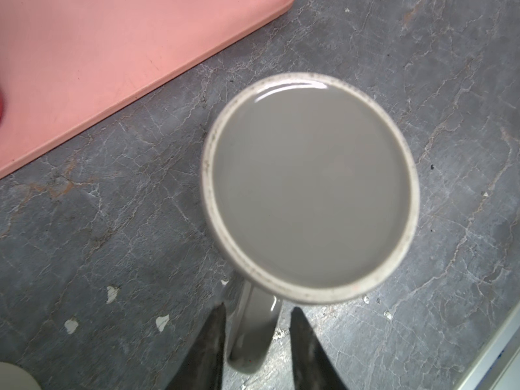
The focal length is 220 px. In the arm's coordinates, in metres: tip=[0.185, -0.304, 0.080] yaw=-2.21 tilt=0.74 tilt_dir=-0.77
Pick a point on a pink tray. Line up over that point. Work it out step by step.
Pink tray: pixel (72, 57)
Spot straight below the gripper: (243, 291)
Error right in the picture ≈ -0.154 m
Error up in the picture ≈ 0.184 m
Picture right, in the arm's axes = (cos(yaw), sin(yaw)) = (cos(-2.21), sin(-2.21)) = (-0.597, -0.803)
Picture up, in the arm's axes = (-sin(yaw), cos(yaw)) = (0.803, -0.597)
Move = error right * picture right + error up * picture up = -0.154 * (-0.597, -0.803) + 0.184 * (0.803, -0.597) = (0.240, 0.014) m
New position = tip + move = (0.185, -0.304) + (0.240, 0.014) = (0.425, -0.290) m
Distance to move = sqrt(0.240^2 + 0.014^2) = 0.240 m
Lined up before moving (within 0.02 m)? 0.240 >= 0.02, so no
